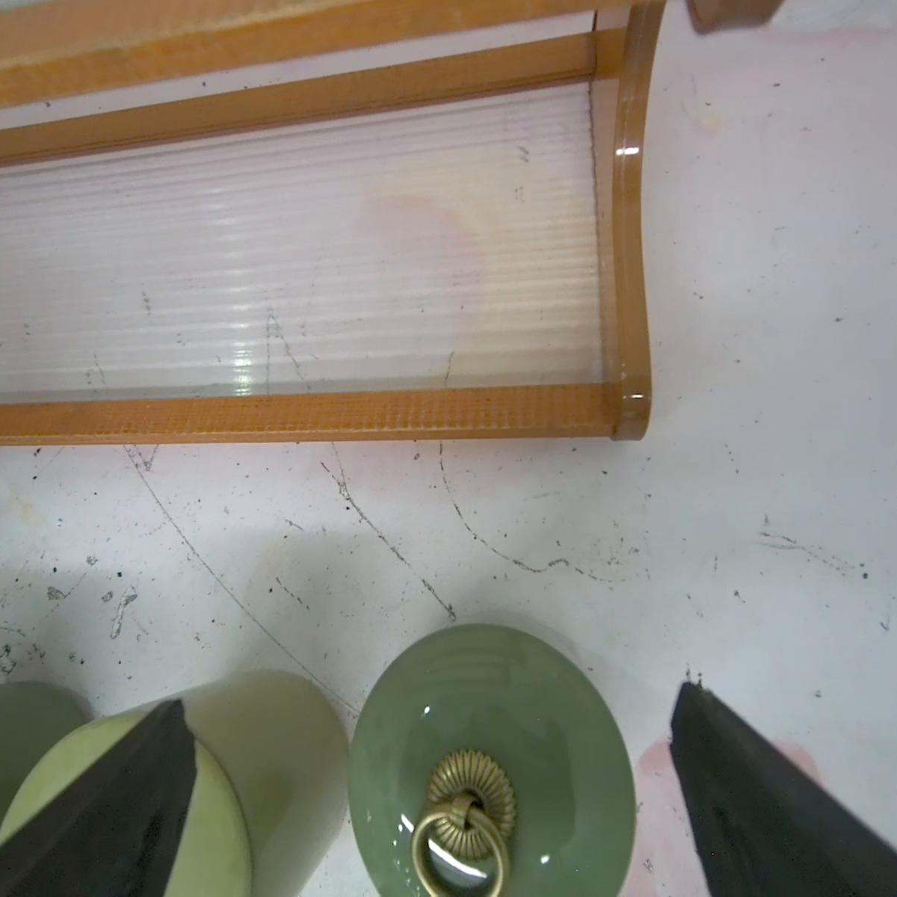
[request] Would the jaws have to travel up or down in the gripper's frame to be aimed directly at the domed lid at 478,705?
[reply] down
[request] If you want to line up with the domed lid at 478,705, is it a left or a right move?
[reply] right
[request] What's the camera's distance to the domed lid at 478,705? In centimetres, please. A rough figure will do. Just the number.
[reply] 14
